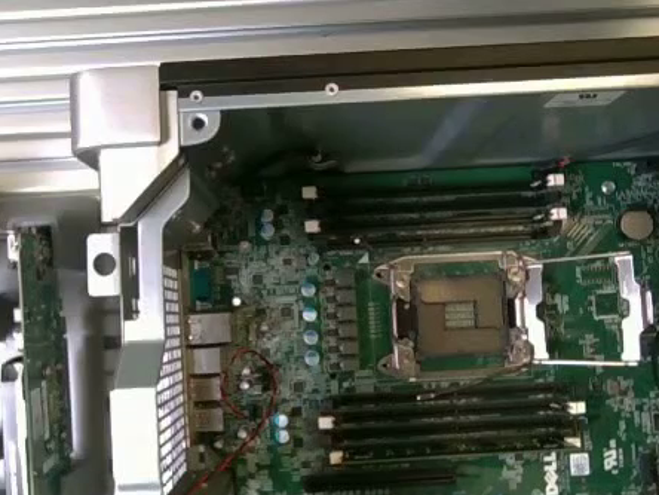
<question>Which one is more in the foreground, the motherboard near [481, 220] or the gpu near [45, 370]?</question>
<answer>The gpu.</answer>
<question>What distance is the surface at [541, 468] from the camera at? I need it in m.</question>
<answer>~0.351 m.</answer>
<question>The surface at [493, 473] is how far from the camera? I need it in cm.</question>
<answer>~34.9 cm.</answer>
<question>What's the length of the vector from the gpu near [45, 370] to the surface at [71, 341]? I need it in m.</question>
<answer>~0.059 m.</answer>
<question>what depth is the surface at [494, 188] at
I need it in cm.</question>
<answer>~36.8 cm.</answer>
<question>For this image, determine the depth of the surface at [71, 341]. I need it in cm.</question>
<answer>~36.3 cm.</answer>
